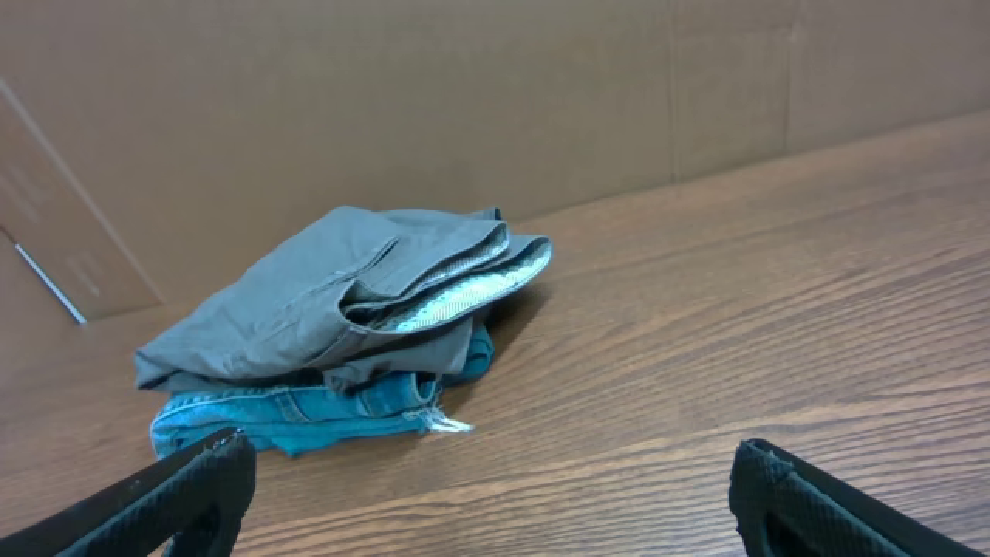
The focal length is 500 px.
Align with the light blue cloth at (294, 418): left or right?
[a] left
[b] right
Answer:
a
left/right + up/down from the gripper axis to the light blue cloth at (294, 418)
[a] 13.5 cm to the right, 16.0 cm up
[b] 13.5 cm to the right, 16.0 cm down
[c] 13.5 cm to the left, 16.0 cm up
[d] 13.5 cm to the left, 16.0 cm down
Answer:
d
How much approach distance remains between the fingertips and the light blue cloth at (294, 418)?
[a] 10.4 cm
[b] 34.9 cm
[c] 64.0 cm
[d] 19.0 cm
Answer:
d
